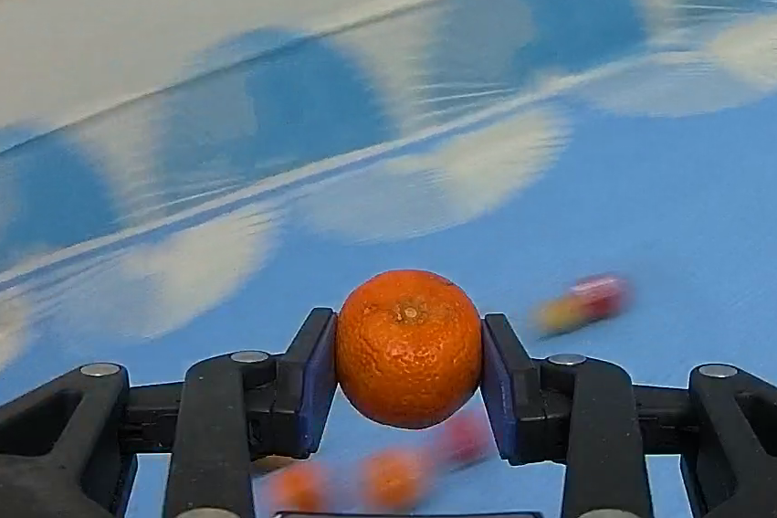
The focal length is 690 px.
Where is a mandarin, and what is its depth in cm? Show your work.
Location: (407, 336)
Endpoints: (408, 270), (408, 428)
Size in pixels = 428 - 270 = 158 px
Physical size ≈ 3.1 cm
Distance = focal length * physical size / size in pixels = 690 * 3.1 / 158 = 13.5 cm
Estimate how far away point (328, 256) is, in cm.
61.5
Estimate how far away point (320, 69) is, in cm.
69.1
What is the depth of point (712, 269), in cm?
42.7
